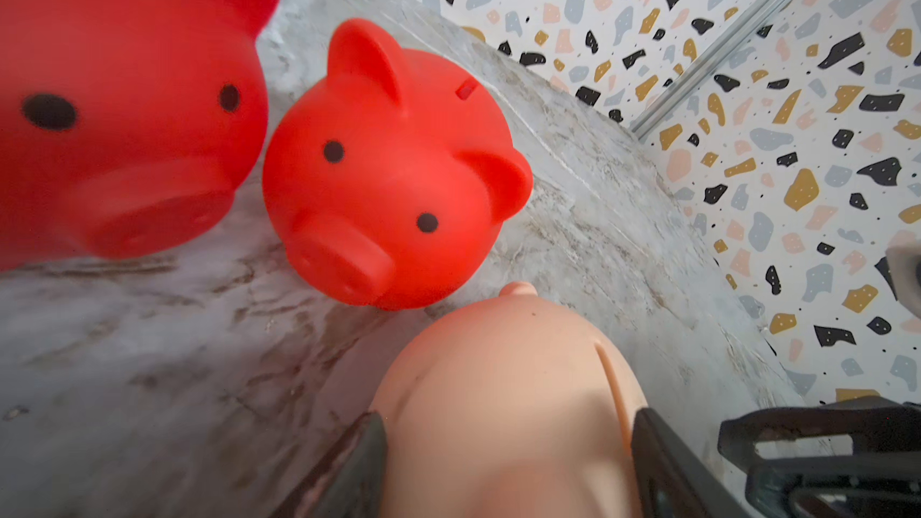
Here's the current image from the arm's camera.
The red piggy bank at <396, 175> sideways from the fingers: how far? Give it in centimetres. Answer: Left: 3.8 cm.
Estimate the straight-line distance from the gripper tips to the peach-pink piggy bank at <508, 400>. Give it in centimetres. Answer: 1.3 cm.
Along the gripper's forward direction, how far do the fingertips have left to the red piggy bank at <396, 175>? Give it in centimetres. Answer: 5.3 cm.
